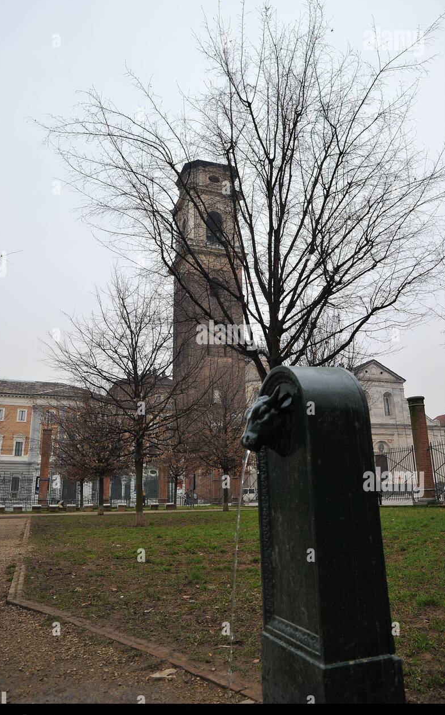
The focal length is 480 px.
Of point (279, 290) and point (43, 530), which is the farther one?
point (43, 530)

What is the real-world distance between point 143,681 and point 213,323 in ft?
14.7

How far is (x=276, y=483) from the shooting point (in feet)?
9.81

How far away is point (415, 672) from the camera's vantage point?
3.40 meters

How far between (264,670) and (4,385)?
63.5 meters

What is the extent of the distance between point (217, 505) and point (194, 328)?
101 feet

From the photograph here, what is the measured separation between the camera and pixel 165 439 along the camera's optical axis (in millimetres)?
15940

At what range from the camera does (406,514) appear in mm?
14157

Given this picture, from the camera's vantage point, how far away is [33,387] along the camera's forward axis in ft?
202

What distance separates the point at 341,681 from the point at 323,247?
526 cm

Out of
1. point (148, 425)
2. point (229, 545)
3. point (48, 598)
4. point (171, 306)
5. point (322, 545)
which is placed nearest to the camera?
point (322, 545)

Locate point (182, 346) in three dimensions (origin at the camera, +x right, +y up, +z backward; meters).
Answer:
(-1.09, 0.29, -13.15)

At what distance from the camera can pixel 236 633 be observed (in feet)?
14.7

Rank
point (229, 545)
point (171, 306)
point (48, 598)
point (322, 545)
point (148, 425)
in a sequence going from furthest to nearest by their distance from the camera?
1. point (148, 425)
2. point (229, 545)
3. point (171, 306)
4. point (48, 598)
5. point (322, 545)

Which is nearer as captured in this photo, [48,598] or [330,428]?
[330,428]

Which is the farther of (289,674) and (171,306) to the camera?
(171,306)

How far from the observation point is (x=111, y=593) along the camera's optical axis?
6.17m

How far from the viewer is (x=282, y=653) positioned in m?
2.71

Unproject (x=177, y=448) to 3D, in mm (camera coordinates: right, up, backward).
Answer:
(-1580, -3224, -16925)

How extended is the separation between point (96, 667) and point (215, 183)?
21.4 feet

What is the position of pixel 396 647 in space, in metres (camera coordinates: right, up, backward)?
(1.43, -2.38, -3.89)

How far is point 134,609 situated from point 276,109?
6831 mm

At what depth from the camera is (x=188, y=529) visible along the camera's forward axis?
13950mm
